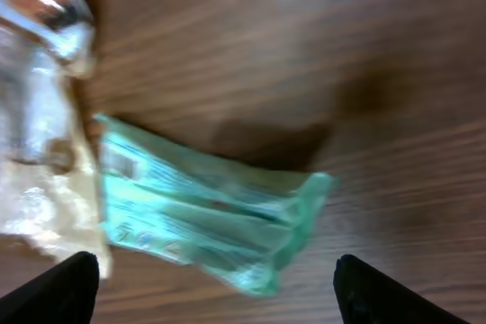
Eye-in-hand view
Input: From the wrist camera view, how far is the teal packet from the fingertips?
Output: About 4.6 centimeters.
